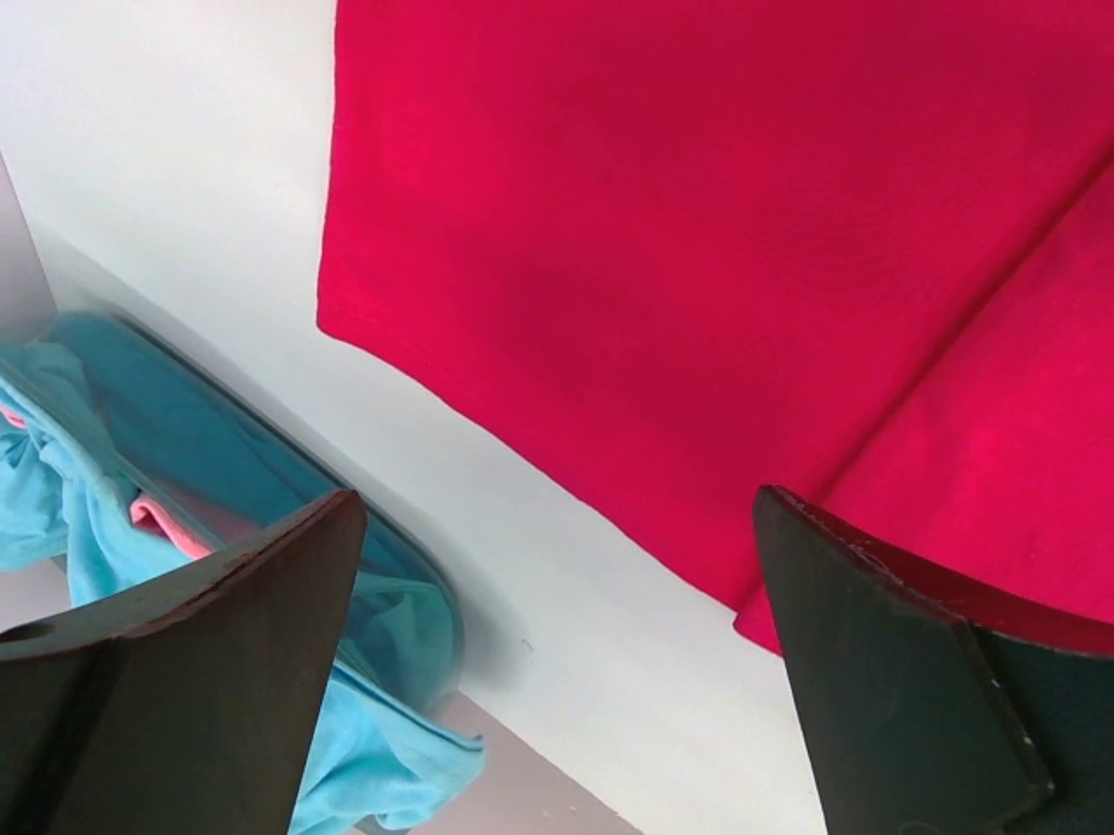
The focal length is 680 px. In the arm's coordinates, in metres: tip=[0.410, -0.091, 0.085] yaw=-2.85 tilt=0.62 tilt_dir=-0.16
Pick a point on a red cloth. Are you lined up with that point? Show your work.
Red cloth: pixel (709, 247)
Where the gripper would land if lowered vertically: (688, 361)
Offset right in the image ~ 0.002 m
Offset up in the image ~ 0.035 m
Image right, in the arm's axes = (cos(yaw), sin(yaw)) = (cos(-2.85), sin(-2.85)) = (-0.958, -0.287)
Image up, in the arm's axes = (-sin(yaw), cos(yaw)) = (0.287, -0.958)
Move = offset right * image right + offset up * image up = 0.002 * (-0.958, -0.287) + 0.035 * (0.287, -0.958) = (0.008, -0.034) m
New position = tip + move = (0.410, -0.091) + (0.008, -0.034) = (0.418, -0.125) m
Length of the move = sqrt(0.008**2 + (-0.034)**2) = 0.035 m
Lined up (within 0.02 m)? 0.035 >= 0.02, so no
